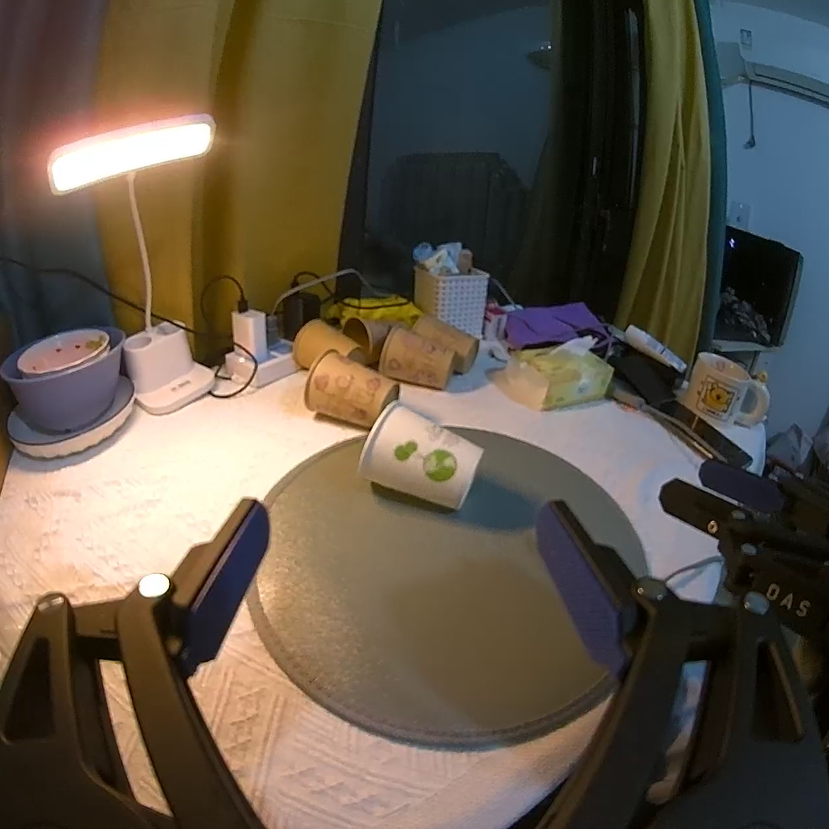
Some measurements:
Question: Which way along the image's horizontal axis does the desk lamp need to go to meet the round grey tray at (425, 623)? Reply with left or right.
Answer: Right.

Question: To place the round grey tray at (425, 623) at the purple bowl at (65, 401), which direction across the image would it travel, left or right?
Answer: Left.

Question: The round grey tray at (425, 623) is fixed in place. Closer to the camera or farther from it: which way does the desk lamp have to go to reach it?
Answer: Closer.

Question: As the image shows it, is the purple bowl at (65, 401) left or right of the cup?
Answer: Left.

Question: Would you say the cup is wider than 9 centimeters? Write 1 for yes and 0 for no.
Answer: 0

